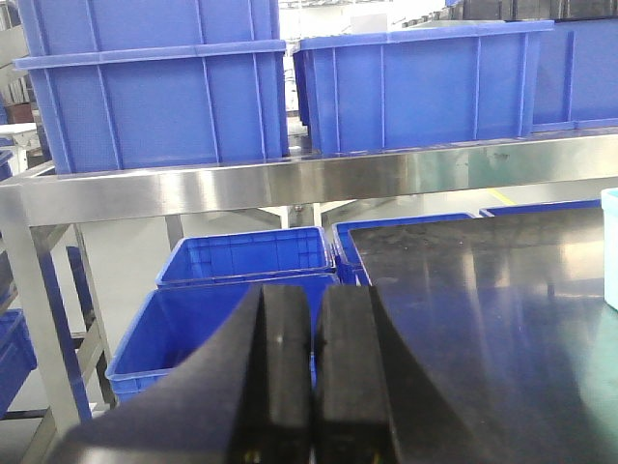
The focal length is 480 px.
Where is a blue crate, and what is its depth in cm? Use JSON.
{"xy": [382, 92], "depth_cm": 67.2}
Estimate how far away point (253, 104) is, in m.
0.651
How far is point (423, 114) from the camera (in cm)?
68.5
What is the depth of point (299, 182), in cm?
63.7
